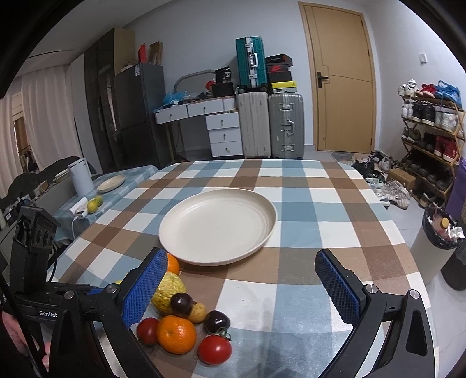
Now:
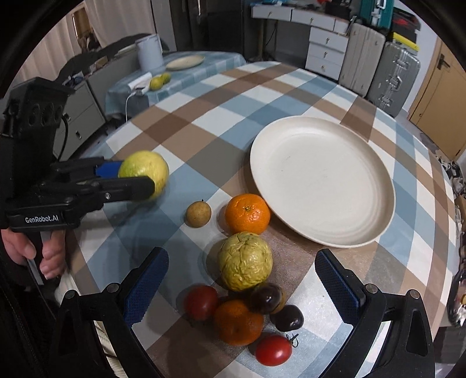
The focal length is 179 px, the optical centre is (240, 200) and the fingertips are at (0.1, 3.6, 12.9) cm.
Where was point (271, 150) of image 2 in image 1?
[173, 228]
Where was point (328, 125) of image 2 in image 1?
[212, 194]
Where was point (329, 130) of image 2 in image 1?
[214, 197]
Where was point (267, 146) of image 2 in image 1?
[170, 227]
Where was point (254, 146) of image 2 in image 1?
[160, 230]
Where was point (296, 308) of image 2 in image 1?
[217, 311]
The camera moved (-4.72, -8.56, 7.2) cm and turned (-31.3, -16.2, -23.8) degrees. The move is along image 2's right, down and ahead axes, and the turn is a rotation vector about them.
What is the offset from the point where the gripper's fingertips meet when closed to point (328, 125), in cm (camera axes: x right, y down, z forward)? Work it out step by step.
Same point in image 1: (212, 194)
Lens distortion: too large to triangulate
Depth: about 23.7 cm
Right of the camera: about 13.7 cm
Down from the camera: about -11.7 cm
Offset = (right, down, depth) - fingertips = (13.7, -11.7, 23.7) - (0.1, 3.6, 12.9) = (13.6, -15.3, 10.8) cm
Between the fingers? no
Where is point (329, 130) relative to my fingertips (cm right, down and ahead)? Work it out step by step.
Same point in image 1: (214, 197)
Lens distortion: too large to triangulate
Depth: about 23.9 cm
Right of the camera: about 13.9 cm
Down from the camera: about -11.0 cm
Offset = (right, down, depth) - fingertips = (13.9, -11.0, 23.9) - (0.1, 3.6, 12.9) = (13.8, -14.6, 11.0) cm
Between the fingers? no
